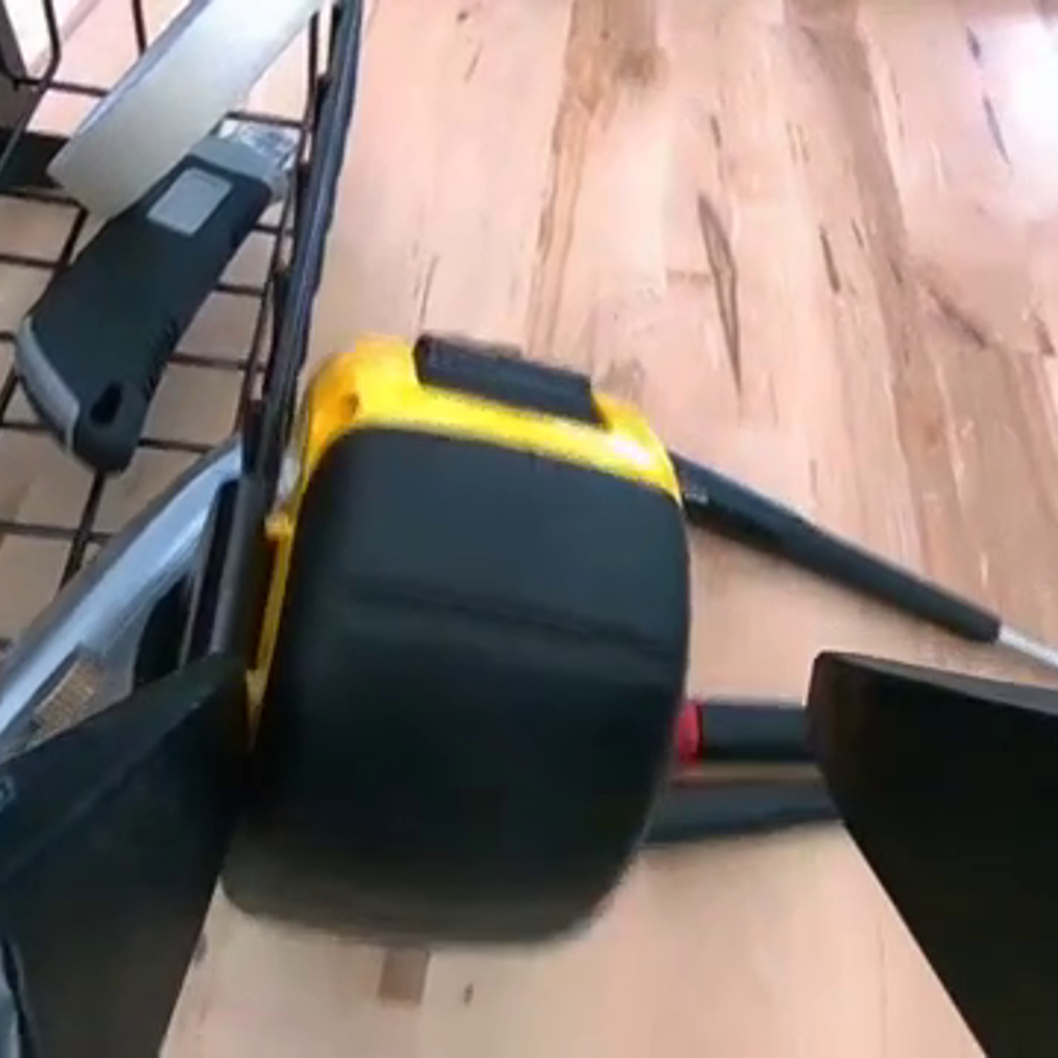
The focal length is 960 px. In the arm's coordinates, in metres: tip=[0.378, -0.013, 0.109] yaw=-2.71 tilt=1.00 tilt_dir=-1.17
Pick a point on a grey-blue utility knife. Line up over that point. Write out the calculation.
Grey-blue utility knife: at (145, 280)
Going straight down, the gripper lands at: (545, 704)
Gap right in the picture ≈ -0.088 m
Gap up in the picture ≈ 0.151 m
Picture right, in the arm's axes = (cos(yaw), sin(yaw)) = (cos(-2.71), sin(-2.71)) = (-0.908, -0.418)
Picture up, in the arm's axes = (-sin(yaw), cos(yaw)) = (0.418, -0.908)
Move = gap right × picture right + gap up × picture up = -0.088 × (-0.908, -0.418) + 0.151 × (0.418, -0.908) = (0.143, -0.100) m
Target = tip + move = (0.378, -0.013) + (0.143, -0.100) = (0.521, -0.113) m
Distance to move = √(0.143² + (-0.100)²) = 0.174 m
Lined up already (within 0.02 m)? 0.174 ≥ 0.02, so no
